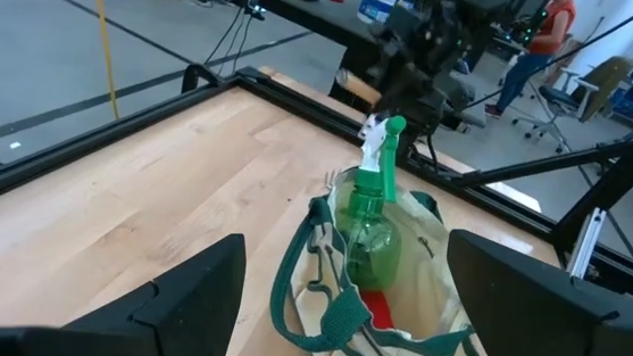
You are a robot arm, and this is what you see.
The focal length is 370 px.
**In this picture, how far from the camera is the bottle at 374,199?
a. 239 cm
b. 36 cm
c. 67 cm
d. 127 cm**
b

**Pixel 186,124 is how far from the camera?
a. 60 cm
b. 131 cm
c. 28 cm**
a

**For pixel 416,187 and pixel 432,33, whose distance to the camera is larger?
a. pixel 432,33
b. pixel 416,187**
b

